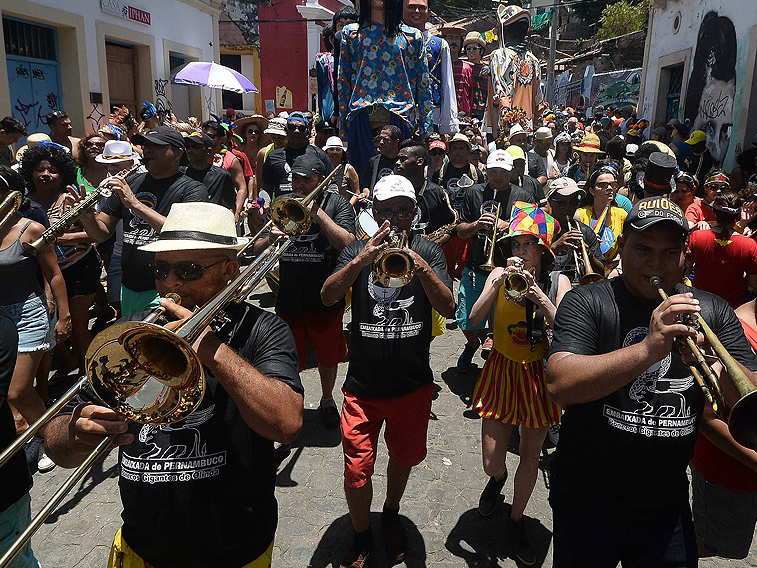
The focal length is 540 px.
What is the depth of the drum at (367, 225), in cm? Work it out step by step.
Edge pixels: (367, 208), (367, 238)
Real size ~ 24.0 cm
Apparent size = 238 - 208 = 30 px
Distance from the camera = focal length * real size / apparent size = 540 * 24.0 / 30 = 432.0 cm
